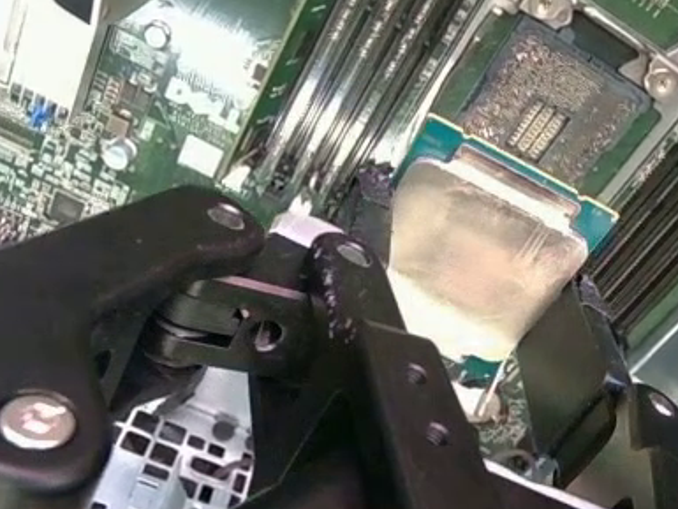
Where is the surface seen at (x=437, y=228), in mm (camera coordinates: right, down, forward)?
(20, -5, 142)

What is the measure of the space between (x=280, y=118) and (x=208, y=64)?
0.093ft

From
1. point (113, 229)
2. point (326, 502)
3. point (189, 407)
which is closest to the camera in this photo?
point (326, 502)

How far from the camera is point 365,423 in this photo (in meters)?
0.08

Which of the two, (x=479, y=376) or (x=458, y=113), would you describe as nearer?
(x=479, y=376)

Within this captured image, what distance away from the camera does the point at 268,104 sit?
21.8cm

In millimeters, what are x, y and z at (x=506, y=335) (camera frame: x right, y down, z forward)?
(38, 18, 154)

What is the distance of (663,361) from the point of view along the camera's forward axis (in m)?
0.26

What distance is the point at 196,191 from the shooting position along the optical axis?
0.366 feet

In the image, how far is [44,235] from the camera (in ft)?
0.28

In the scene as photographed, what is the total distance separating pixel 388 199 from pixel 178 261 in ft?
0.18

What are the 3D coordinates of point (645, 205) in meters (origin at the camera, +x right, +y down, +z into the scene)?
(0.108, -0.018, 0.239)

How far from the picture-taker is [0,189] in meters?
0.27

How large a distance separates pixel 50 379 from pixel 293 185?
18.1 centimetres

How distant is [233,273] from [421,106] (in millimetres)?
144

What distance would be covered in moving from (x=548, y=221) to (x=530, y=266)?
0.037 feet

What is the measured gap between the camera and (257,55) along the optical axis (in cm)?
23.3

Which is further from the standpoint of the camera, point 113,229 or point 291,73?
point 291,73

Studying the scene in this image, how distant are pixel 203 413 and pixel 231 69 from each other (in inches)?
6.86

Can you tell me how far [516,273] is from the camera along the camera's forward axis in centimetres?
14.5

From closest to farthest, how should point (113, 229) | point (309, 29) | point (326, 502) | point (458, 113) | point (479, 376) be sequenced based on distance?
point (326, 502)
point (113, 229)
point (479, 376)
point (309, 29)
point (458, 113)

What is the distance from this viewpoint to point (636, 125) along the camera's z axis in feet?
0.74

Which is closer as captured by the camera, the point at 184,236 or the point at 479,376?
the point at 184,236
